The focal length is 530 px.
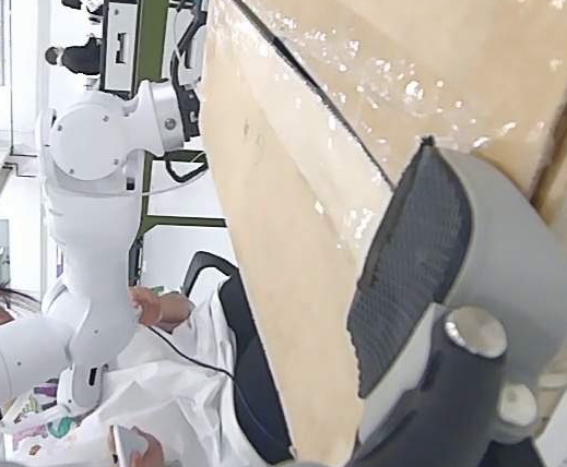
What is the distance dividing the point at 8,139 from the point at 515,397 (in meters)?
7.736

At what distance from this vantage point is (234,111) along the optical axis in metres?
0.299

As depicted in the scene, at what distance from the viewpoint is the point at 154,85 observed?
1.625 ft

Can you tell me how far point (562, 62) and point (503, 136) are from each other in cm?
1.5

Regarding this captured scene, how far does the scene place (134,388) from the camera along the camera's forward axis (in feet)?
2.822

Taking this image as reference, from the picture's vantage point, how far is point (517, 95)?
90mm

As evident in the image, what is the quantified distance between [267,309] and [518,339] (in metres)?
0.177

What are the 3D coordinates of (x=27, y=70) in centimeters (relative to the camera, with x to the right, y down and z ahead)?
(-343.2, -216.1, 633.0)

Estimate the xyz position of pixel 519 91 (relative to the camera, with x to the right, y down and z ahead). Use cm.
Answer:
(3.8, -2.3, 9.0)

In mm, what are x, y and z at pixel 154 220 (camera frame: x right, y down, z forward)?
(-320, -28, 1260)

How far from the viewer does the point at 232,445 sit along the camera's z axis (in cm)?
88.9

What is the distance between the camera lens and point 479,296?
8.3cm

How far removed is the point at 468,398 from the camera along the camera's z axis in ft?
0.248

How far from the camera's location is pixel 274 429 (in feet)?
2.853

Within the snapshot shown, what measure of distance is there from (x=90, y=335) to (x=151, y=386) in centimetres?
31.3

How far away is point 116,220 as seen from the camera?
52.7 centimetres
